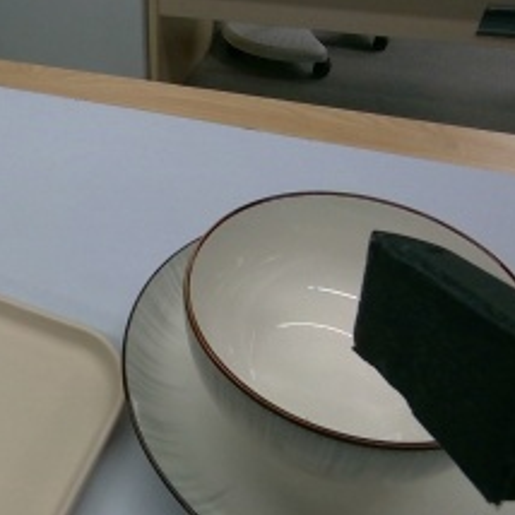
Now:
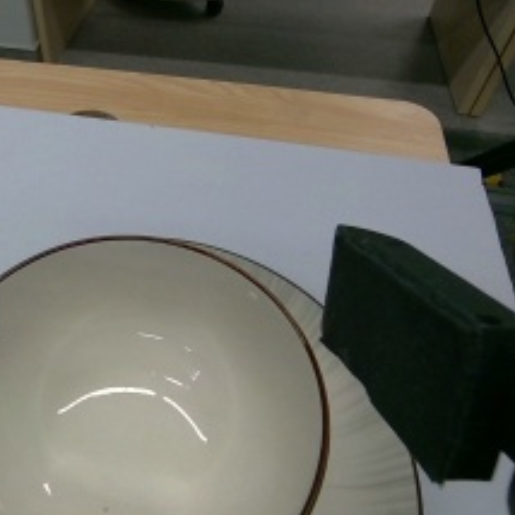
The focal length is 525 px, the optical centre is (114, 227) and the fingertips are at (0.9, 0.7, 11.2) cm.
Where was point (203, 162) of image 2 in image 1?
[362, 172]
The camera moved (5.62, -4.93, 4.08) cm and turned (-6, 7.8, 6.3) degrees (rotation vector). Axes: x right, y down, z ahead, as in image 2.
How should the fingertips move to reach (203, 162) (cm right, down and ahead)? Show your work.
Match in image 1: (362, 172)
Lens distortion: small
Corrected for the turn = (362, 172) rotated by (6, -7.8, -6.3) degrees = (273, 98)
Disparity in x = 273 − 203 = 70 px
Pixels from centre = 273 − 114 = 159 px
Depth = (focal length × move right − pixels from centre × move ahead) ÷ disparity = (525 × 5.62 − 159 × 4.08) ÷ 70 = (2950.5 − 648.72) ÷ 70 = 2301.78 ÷ 70 = 32.9 cm
Right of the camera = (x − centre x) × depth ÷ focal length = (203 − 114) × 32.9 ÷ 525 = 5.6 cm
Down from the camera = (y − centre y) × depth ÷ focal length = (162 − 227) × 32.9 ÷ 525 = -4.1 cm
Offset = (right, down, depth) − fingertips = (5.6, -4.1, 32.9) − (0.9, 0.7, 11.2) = (4.7, -4.8, 21.7) cm
Is that point where the fingertips would close? no
